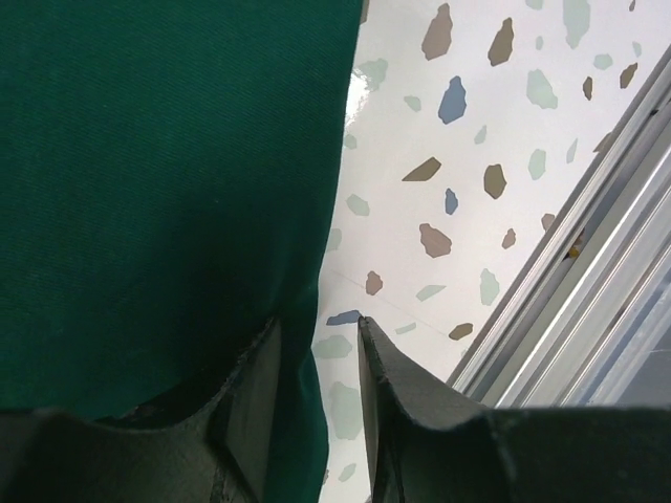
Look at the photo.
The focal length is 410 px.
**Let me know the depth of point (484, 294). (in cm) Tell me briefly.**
Along the camera's viewing axis, point (484, 294) is 20.5 cm out.

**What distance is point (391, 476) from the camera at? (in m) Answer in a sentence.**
The estimated depth of point (391, 476) from the camera is 0.064 m.

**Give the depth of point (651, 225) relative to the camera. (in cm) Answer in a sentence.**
From the viewpoint of this photo, point (651, 225) is 23.1 cm away.

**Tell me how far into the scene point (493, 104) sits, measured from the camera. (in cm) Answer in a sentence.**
In this image, the depth of point (493, 104) is roughly 17.6 cm.

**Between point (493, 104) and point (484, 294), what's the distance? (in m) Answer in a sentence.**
The vector from point (493, 104) to point (484, 294) has a length of 0.091 m.

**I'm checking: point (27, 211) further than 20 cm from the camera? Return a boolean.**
False

